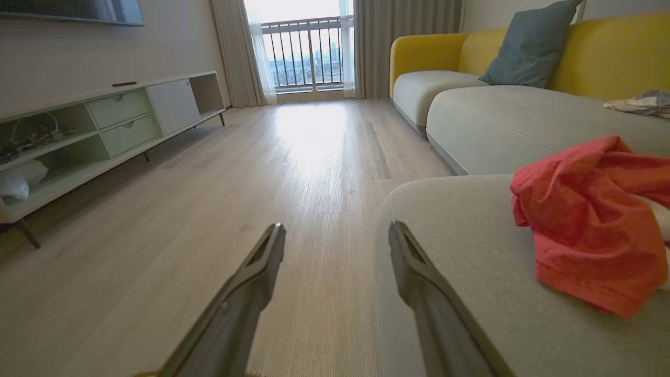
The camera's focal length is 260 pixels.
1. Give the range difference of the spot at <132, 67> relative to the spot at <90, 290>. Give it in metres.
1.03
2. What distance separates the spot at <264, 101> from the camera? Give it in metres.
3.41
3. For the spot at <556, 287> and the spot at <156, 91>, which is farther from the camera?
spot at <156, 91>
4. How far does the camera sit from the spot at <223, 324>? Give it in metres.
0.07
5. Estimate depth: the spot at <164, 186>. Give it in metres.
1.41
